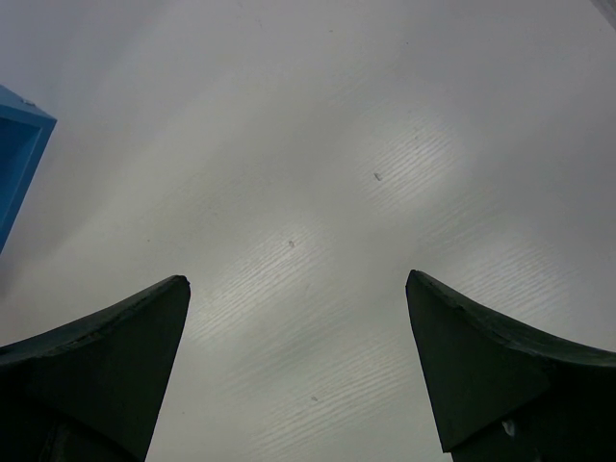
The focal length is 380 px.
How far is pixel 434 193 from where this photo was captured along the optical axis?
11.77 inches

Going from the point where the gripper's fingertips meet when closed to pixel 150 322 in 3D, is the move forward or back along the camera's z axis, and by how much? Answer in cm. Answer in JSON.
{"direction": "back", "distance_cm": 3.6}

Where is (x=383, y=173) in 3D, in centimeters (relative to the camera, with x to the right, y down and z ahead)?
(6.0, -4.8, 30.8)

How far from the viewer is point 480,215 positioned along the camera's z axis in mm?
291

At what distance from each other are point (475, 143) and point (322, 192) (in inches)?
4.92

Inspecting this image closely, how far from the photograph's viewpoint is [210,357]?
1.141 feet

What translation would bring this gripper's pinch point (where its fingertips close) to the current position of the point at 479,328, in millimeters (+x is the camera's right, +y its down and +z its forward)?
(44, 3, -62)

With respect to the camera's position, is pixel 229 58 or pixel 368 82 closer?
pixel 368 82

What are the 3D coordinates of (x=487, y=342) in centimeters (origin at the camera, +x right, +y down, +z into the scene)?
(3.9, 2.4, 8.2)

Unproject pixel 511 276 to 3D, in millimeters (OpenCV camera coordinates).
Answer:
(153, 33, 287)

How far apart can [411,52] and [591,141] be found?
0.488 ft

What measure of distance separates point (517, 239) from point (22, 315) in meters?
0.48

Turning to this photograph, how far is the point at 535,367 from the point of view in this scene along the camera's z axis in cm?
6.4

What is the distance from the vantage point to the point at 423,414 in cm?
30.4

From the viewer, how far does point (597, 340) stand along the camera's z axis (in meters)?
0.27

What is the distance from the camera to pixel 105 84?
0.37 metres

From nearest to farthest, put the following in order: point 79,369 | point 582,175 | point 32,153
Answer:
point 79,369, point 582,175, point 32,153

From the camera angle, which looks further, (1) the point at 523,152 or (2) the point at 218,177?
(2) the point at 218,177

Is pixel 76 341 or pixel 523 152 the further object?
pixel 523 152

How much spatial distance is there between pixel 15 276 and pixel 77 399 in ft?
1.37

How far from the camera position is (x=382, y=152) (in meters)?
0.31

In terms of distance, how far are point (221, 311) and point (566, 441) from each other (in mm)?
310

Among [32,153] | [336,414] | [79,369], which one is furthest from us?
[32,153]

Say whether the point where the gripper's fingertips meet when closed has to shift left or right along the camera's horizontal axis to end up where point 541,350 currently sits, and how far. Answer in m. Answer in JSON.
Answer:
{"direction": "right", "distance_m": 0.049}

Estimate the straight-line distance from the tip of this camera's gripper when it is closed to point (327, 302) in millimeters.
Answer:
177

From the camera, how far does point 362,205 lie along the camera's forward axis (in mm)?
312

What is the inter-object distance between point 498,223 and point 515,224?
0.040 ft
